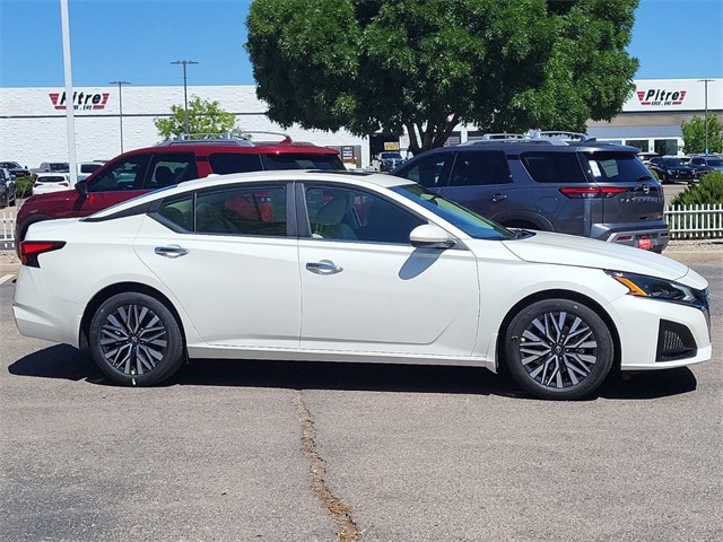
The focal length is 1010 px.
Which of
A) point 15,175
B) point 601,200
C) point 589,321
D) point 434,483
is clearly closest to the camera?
point 434,483

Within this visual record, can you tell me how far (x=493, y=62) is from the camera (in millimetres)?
25812

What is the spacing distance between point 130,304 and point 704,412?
406 centimetres

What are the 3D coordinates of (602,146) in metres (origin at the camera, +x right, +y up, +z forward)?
(2.89, 1.50, 12.13)

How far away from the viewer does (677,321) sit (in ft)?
22.4

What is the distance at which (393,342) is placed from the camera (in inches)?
278

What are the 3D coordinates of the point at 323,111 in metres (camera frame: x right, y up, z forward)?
(-1.03, 4.35, 27.55)

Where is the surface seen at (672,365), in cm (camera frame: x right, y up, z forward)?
(211, -64, 686)

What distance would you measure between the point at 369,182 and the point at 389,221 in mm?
387

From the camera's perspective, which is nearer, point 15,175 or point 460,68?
point 460,68

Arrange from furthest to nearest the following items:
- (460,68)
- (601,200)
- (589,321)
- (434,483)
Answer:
(460,68) → (601,200) → (589,321) → (434,483)

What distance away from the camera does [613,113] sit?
102 ft

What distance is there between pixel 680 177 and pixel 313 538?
53081mm

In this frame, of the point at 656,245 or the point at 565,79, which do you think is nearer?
the point at 656,245

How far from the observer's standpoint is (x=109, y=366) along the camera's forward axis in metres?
7.42

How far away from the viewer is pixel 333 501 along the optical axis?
16.5 feet

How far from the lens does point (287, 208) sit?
7379mm

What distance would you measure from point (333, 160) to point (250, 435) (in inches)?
273

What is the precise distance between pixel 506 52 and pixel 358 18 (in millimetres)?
4530

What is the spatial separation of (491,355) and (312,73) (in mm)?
21567

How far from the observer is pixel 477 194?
1234cm

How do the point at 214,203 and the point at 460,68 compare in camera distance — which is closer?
the point at 214,203

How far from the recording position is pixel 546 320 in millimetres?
6863
